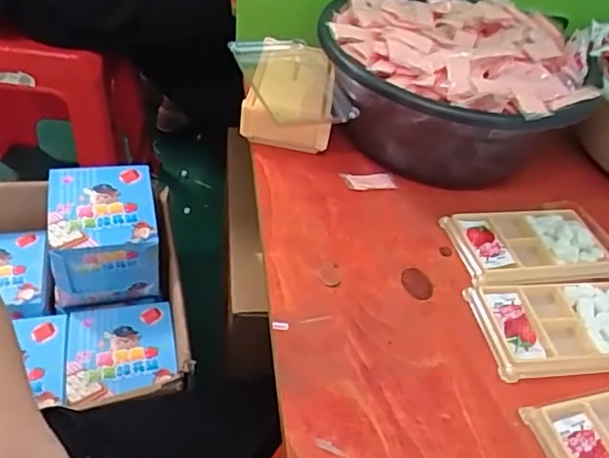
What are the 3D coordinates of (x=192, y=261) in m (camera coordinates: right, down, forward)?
(-0.270, 0.077, 1.367)

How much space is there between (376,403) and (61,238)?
1.841 ft

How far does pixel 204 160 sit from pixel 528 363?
3.935 feet

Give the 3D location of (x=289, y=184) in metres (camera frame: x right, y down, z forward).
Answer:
(-0.013, -0.040, 0.502)

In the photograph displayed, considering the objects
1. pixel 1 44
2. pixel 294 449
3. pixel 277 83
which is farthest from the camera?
pixel 1 44

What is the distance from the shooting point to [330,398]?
0.358 metres

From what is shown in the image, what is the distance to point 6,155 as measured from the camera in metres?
1.434

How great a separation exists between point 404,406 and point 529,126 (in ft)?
0.805

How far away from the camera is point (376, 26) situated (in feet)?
1.727

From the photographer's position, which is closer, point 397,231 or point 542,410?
point 542,410

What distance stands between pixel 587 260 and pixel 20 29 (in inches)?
36.97

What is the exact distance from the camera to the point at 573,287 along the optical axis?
44.3 centimetres

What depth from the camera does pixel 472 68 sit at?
48.7 cm

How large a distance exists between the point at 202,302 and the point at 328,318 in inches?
38.59

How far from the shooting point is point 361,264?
44.4 centimetres

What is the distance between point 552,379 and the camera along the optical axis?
15.34 inches

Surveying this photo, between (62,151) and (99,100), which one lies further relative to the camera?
(62,151)

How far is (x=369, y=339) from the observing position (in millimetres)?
395

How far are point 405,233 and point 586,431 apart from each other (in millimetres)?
200

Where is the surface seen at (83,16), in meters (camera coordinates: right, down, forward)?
(-0.368, -0.353, 0.946)

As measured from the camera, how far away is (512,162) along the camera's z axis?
531 mm

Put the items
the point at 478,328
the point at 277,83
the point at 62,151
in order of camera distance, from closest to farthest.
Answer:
the point at 478,328 < the point at 277,83 < the point at 62,151
